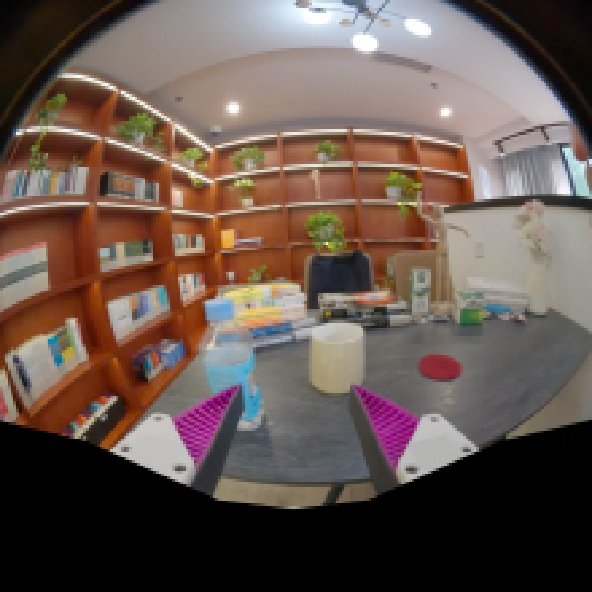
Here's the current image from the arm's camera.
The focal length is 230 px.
Query: Is the cream-coloured cup @ (337,359) or point (305,448) the nearer one?
Result: Point (305,448), it seems.
Query: I want to know how far point (413,200) is from the camera. Report lengths in inches. A rough figure will do.
Result: Around 88 inches.
Query: Which is further into the scene, point (157,205) or the red round coaster @ (439,367)?
Result: It's point (157,205).
Query: the depth at point (318,378)? Report lengths in inches. A rough figure will do.
Result: 13 inches or so.
Query: For this image, determine the depth of point (456,187). Report lengths in inches. A rough figure will do.
Result: Estimated at 87 inches.
Query: Which is closer to where the photo was taken from, point (125,297) or point (326,364)?
Result: Point (326,364) is closest.
